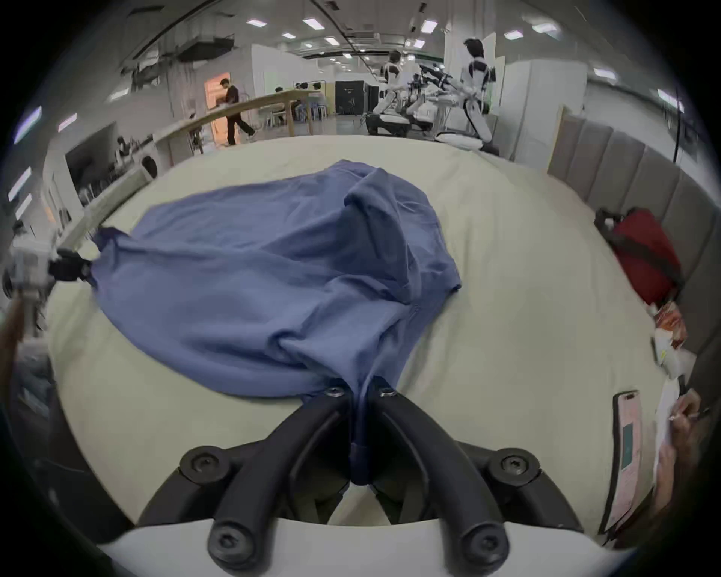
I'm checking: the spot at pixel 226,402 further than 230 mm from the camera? no
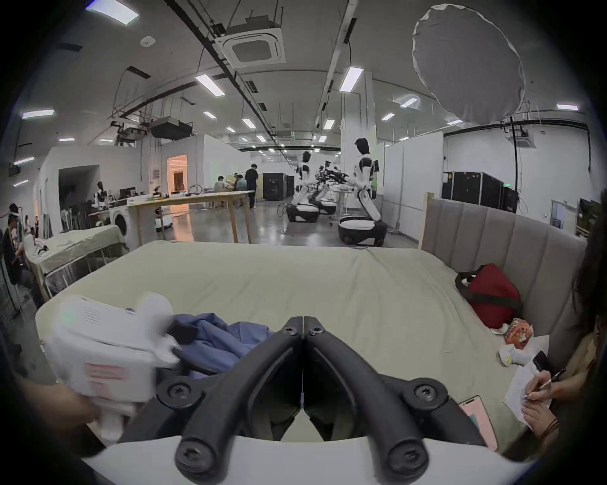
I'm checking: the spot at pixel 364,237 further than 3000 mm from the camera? no
